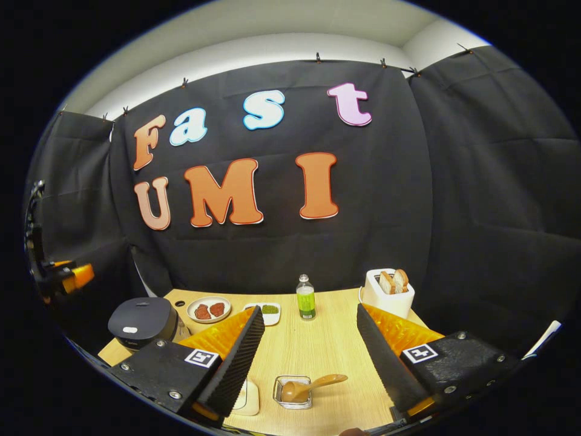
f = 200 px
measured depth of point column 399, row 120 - 713mm.
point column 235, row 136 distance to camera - 781mm.
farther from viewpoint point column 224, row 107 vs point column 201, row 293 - Point column 201, row 293.
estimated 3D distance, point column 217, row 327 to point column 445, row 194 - 953mm.
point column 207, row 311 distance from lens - 682mm.
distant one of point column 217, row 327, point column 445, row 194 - Point column 445, row 194.
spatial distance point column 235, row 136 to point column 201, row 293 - 904mm.
